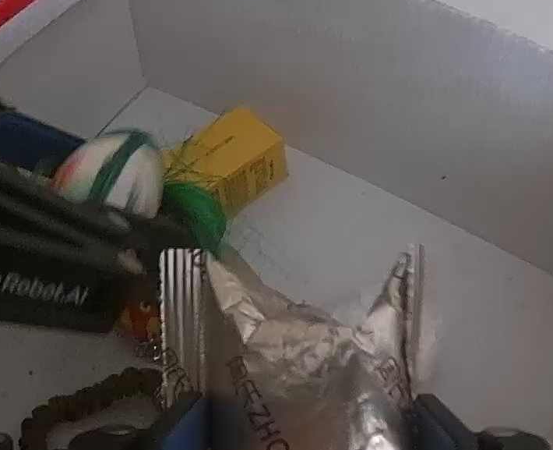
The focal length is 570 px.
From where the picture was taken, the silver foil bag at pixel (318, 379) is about 12.6 centimetres away.
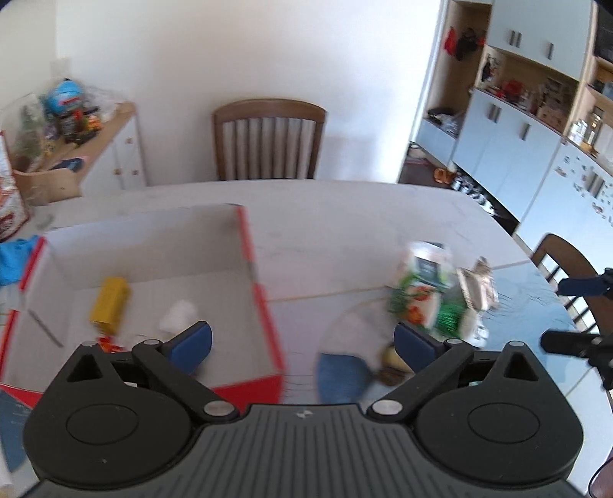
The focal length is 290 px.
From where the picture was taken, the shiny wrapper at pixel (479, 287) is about 36.8 centimetres away.
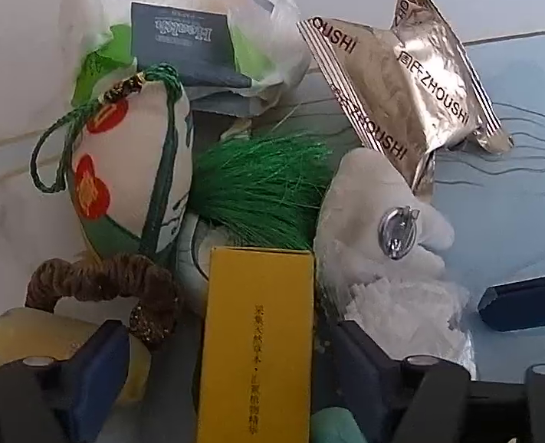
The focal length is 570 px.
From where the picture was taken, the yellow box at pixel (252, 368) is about 15.5 centimetres away.
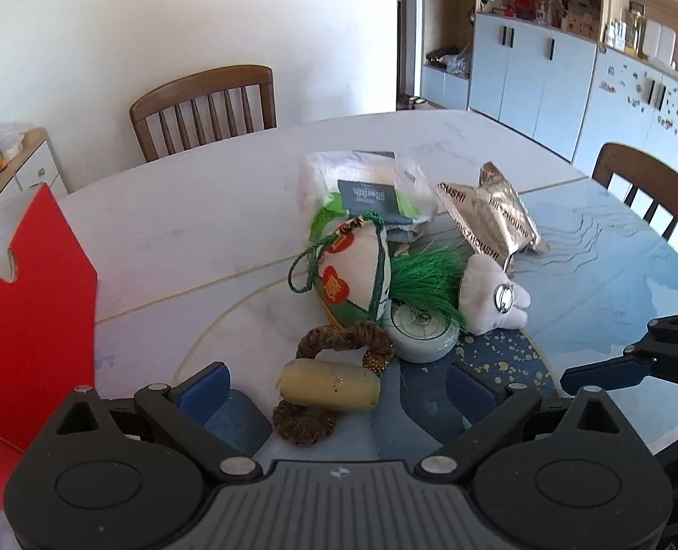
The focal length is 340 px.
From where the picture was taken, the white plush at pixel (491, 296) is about 20.1 centimetres away.
